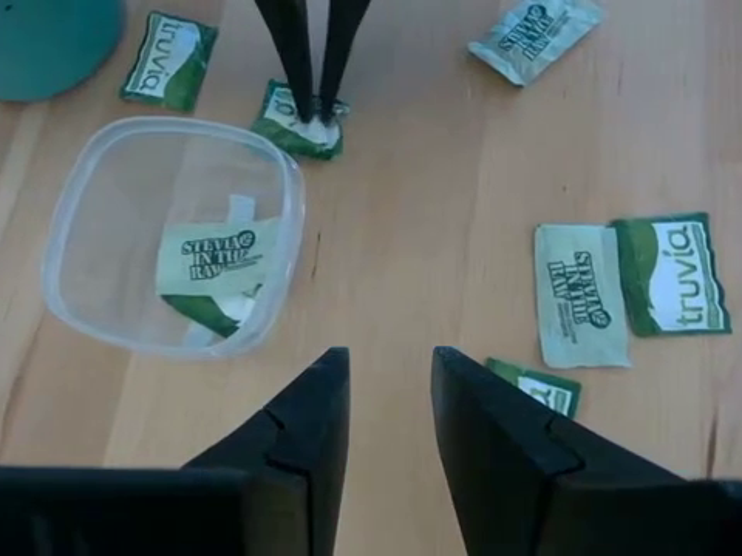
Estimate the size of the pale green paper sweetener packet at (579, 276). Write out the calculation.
True size ≈ 5.9 cm
Edge pixels: (577, 225), (585, 365)
Size in pixels = √((585 - 577)² + (365 - 225)²) = 140 px
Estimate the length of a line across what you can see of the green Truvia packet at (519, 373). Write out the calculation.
True size ≈ 3.6 cm
Edge pixels: (489, 358), (576, 402)
Size in pixels = √((576 - 489)² + (402 - 358)²) = 97 px
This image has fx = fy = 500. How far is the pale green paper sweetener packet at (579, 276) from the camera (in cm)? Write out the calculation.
Depth = focal length · true size / size in pixels = 500 · 5.9 / 140 = 21.1 cm
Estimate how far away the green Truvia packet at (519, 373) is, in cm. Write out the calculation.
Depth = focal length · true size / size in pixels = 500 · 3.6 / 97 = 18.6 cm
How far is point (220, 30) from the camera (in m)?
0.26
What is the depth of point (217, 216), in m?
0.23
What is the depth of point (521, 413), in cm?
7.4
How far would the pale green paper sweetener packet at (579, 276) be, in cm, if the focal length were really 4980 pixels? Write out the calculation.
Depth = focal length · true size / size in pixels = 4980 · 5.9 / 140 = 209.9 cm
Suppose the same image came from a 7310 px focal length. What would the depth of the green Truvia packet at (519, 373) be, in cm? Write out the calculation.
Depth = focal length · true size / size in pixels = 7310 · 3.6 / 97 = 271.3 cm
